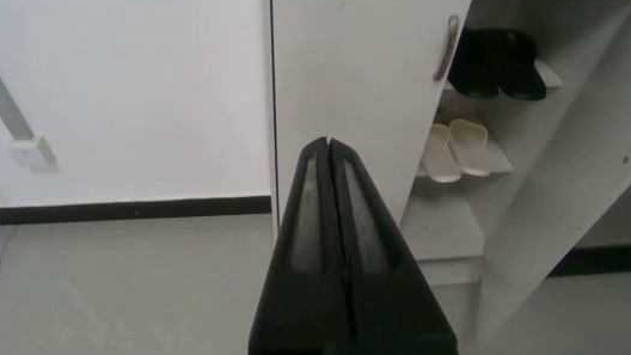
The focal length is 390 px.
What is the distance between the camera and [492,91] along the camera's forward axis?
667 mm

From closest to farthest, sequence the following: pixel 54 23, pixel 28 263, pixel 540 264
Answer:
pixel 54 23 < pixel 540 264 < pixel 28 263

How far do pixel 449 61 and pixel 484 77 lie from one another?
0.170 meters

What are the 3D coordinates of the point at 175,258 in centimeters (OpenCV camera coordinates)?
(-39.4, 22.6, 107.8)

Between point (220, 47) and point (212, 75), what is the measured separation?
73 millimetres

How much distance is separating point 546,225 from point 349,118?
1.683 ft

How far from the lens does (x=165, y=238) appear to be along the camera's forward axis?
1.115 metres

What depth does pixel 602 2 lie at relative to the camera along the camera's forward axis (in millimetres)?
615

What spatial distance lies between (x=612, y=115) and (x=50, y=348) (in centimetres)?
125.6

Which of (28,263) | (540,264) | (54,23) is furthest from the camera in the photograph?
(28,263)

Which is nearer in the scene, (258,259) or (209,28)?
(209,28)

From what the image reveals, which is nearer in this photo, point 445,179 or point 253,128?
point 445,179

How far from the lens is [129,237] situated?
3.636ft

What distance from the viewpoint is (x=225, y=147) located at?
1006mm

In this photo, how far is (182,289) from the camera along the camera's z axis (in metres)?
1.023

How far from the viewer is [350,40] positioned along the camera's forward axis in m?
0.514

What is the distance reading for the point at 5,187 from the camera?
1.023 m

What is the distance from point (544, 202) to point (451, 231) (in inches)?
10.30

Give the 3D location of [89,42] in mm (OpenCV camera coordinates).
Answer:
(-467, -278, 772)

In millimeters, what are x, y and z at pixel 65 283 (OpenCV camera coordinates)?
(-671, 285, 1016)

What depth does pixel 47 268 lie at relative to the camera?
1042 mm

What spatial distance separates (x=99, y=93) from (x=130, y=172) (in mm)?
248
